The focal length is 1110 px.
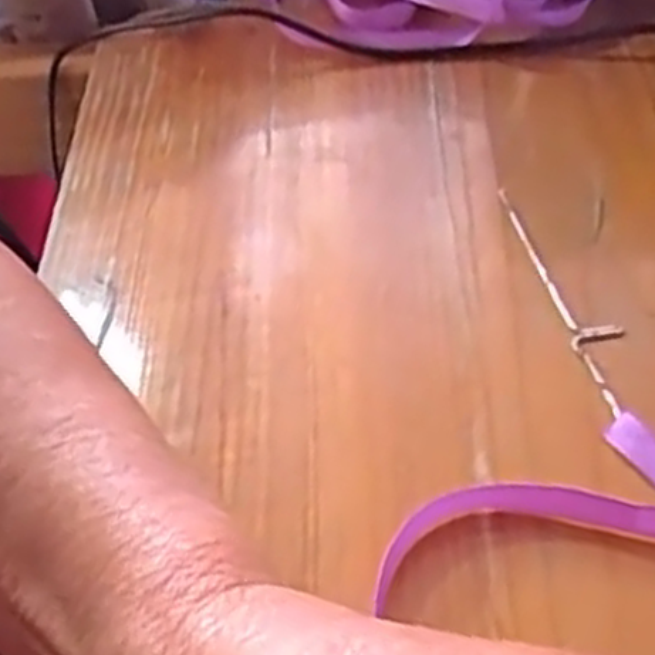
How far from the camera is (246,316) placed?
1.133 ft

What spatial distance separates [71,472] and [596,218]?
0.222 metres

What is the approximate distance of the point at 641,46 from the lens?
0.441m

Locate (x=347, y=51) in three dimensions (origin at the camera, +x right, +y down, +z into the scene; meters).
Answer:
(0.008, -0.112, 0.458)

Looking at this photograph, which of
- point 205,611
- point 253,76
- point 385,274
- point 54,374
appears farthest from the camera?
point 253,76

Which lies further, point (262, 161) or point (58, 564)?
point (262, 161)

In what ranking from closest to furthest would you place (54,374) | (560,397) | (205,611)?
(205,611) < (54,374) < (560,397)

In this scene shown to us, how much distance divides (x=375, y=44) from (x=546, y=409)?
8.26 inches

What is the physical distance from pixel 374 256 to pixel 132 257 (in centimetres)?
8.4

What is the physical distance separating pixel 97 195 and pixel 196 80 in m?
0.078

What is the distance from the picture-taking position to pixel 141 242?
38.8 centimetres

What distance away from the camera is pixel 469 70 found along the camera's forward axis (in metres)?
0.448

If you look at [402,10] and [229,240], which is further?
[402,10]

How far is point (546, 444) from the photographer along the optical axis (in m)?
0.298

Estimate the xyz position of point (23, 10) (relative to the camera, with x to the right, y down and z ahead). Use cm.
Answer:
(-15.5, -16.1, 57.2)

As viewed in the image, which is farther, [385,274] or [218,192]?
[218,192]

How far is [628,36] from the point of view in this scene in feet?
1.449

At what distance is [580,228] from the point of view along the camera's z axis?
371 mm

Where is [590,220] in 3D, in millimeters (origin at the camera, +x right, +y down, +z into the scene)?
(87, -35, 373)

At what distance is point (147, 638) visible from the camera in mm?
171

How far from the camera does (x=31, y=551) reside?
21.2 cm

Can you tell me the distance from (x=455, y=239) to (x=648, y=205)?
0.067m

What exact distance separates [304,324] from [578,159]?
127 millimetres
